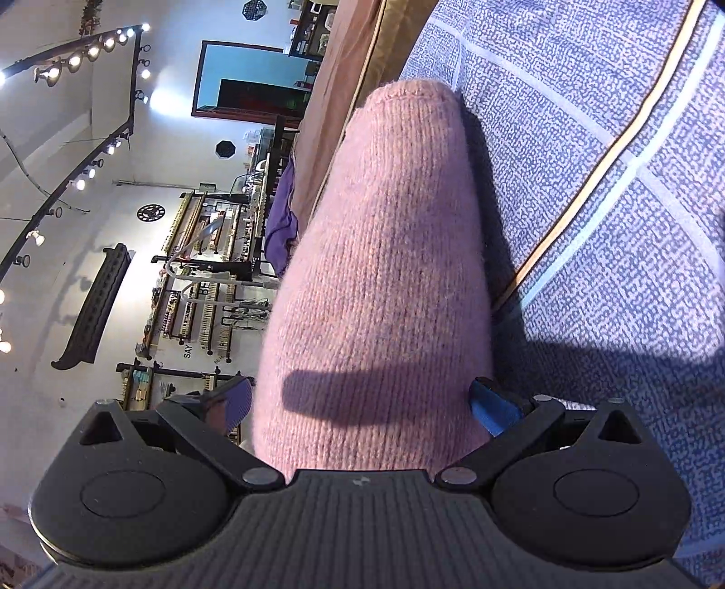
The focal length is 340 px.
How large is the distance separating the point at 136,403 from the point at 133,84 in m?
3.903

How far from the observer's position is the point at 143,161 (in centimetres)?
373.8

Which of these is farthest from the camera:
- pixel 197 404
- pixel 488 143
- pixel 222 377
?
pixel 222 377

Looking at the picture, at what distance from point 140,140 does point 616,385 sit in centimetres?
522.6

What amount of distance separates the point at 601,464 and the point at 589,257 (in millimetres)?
95

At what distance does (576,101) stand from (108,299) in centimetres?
381.5

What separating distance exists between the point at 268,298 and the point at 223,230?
3.908ft

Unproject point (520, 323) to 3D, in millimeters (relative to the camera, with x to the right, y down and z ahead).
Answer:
(76, 12, 156)

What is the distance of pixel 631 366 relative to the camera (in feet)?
0.309

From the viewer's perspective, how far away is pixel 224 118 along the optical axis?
3612 mm

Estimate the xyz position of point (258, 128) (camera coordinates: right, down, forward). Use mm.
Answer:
(-1410, -2192, 3788)

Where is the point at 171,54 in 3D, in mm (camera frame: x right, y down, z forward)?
(-2453, -3052, 2820)

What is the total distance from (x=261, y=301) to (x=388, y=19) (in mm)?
3179

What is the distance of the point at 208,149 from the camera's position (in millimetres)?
3860

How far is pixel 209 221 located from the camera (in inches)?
154.49

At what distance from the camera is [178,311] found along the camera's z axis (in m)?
3.031

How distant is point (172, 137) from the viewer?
3.621 meters

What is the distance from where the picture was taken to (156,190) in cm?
397.7

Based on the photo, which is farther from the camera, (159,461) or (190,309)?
(190,309)

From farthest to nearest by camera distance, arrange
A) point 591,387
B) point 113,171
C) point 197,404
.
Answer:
point 113,171
point 591,387
point 197,404

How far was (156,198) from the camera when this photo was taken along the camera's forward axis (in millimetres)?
3878

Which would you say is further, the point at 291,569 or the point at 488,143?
the point at 488,143
